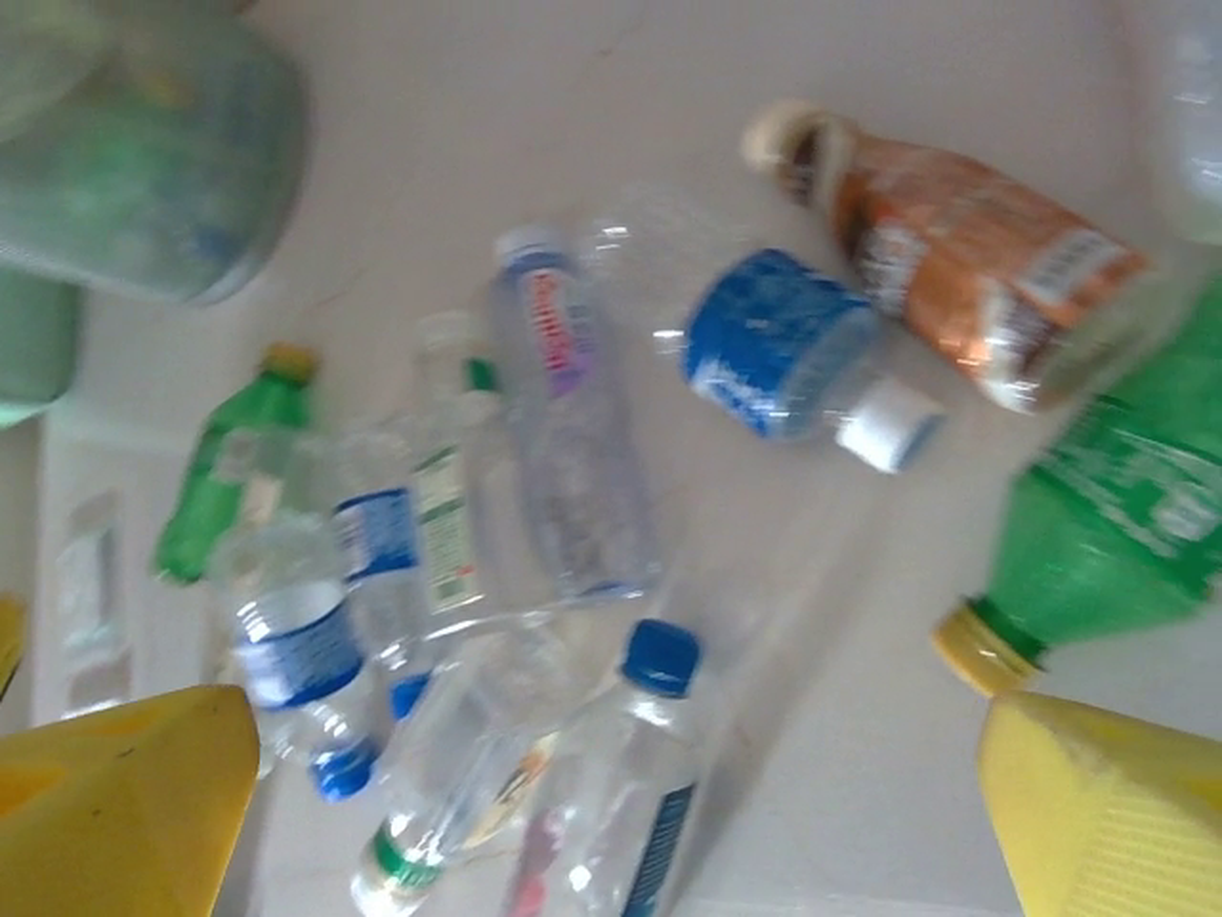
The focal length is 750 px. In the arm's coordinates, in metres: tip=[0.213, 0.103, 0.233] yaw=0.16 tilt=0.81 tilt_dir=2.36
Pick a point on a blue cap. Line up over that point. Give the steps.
Blue cap: at (663, 650)
Where the gripper would land: (924, 630)
Offset right in the picture ≈ -0.093 m
Offset up in the picture ≈ -0.009 m
Picture right, in the arm's axes = (cos(yaw), sin(yaw)) = (cos(0.16), sin(0.16)) = (0.987, 0.159)
Picture up, in the arm's axes = (-sin(yaw), cos(yaw)) = (-0.159, 0.987)
Move = offset right × picture right + offset up × picture up = -0.093 × (0.987, 0.159) + (-0.009) × (-0.159, 0.987) = (-0.090, -0.024) m
Goal = tip + move = (0.213, 0.103) + (-0.090, -0.024) = (0.123, 0.079) m
Length of the move = √((-0.090)² + (-0.024)²) = 0.093 m
Lined up already (within 0.02 m)? 0.093 ≥ 0.02, so no
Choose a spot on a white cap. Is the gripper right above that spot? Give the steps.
White cap: at (892, 421)
Where the gripper would land: (924, 630)
Offset right in the picture ≈ 0.000 m
Offset up in the picture ≈ 0.072 m
Picture right, in the arm's axes = (cos(yaw), sin(yaw)) = (cos(0.16), sin(0.16)) = (0.987, 0.159)
Picture up, in the arm's axes = (-sin(yaw), cos(yaw)) = (-0.159, 0.987)
Move = offset right × picture right + offset up × picture up = 0.000 × (0.987, 0.159) + 0.072 × (-0.159, 0.987) = (-0.011, 0.071) m
Goal = tip + move = (0.213, 0.103) + (-0.011, 0.071) = (0.202, 0.174) m
Length of the move = √((-0.011)² + 0.071²) = 0.072 m
Lined up (within 0.02 m)? 0.072 ≥ 0.02, so no
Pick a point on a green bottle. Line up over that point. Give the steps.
Green bottle: at (273, 402)
Where the gripper would land: (924, 630)
Offset right in the picture ≈ -0.375 m
Offset up in the picture ≈ 0.127 m
Picture right, in the arm's axes = (cos(yaw), sin(yaw)) = (cos(0.16), sin(0.16)) = (0.987, 0.159)
Picture up, in the arm's axes = (-sin(yaw), cos(yaw)) = (-0.159, 0.987)
Move = offset right × picture right + offset up × picture up = -0.375 × (0.987, 0.159) + 0.127 × (-0.159, 0.987) = (-0.390, 0.066) m
Goal = tip + move = (0.213, 0.103) + (-0.390, 0.066) = (-0.177, 0.169) m
Length of the move = √((-0.390)² + 0.066²) = 0.396 m
Lined up already (within 0.02 m)? 0.396 ≥ 0.02, so no
